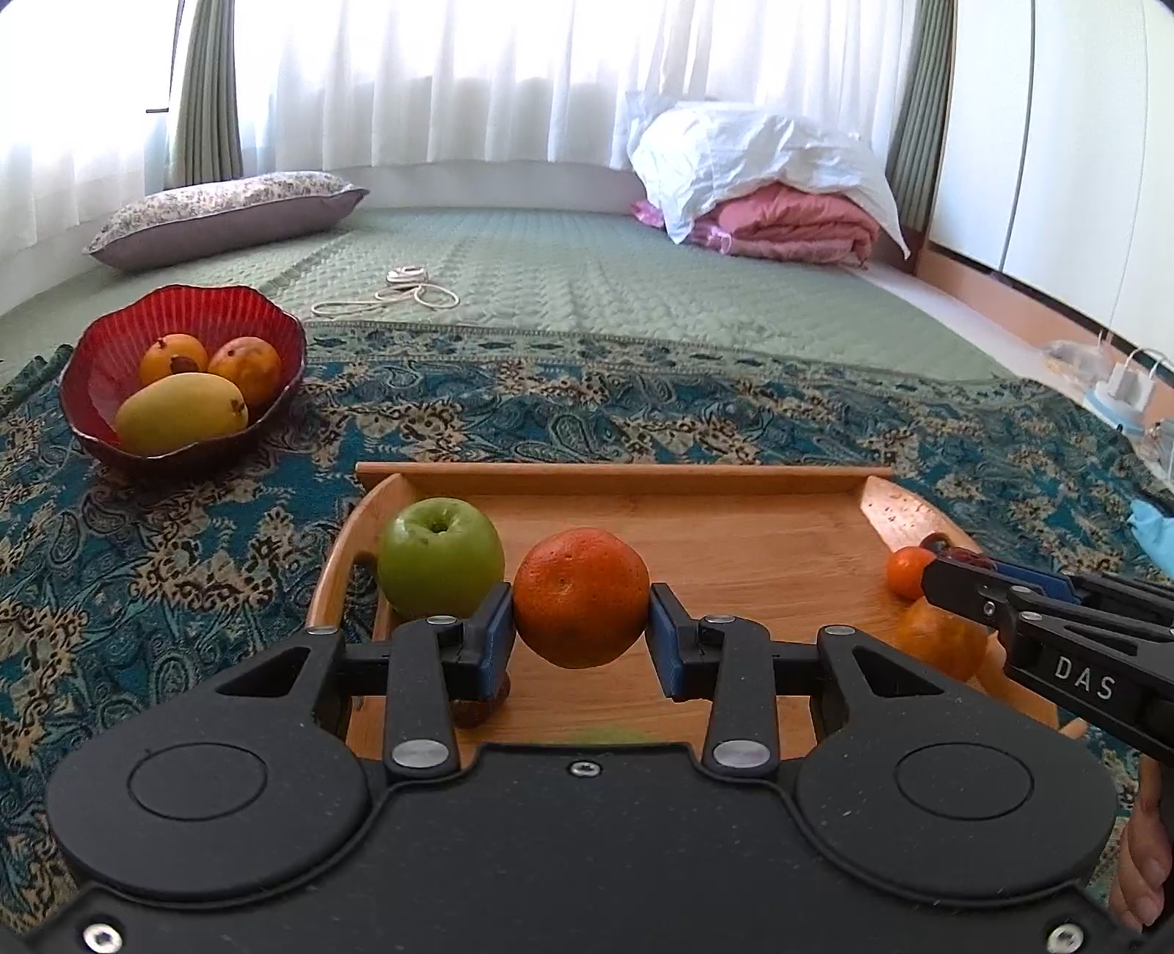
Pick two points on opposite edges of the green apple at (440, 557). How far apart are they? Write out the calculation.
Actual size ~ 5.6 cm
Edges: (376, 561), (504, 555)
Size in pixels = sqrt((504 - 376)**2 + (561 - 555)**2) = 128 px
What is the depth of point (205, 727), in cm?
5.5
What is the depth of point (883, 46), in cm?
121.7
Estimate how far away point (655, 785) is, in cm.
5.6
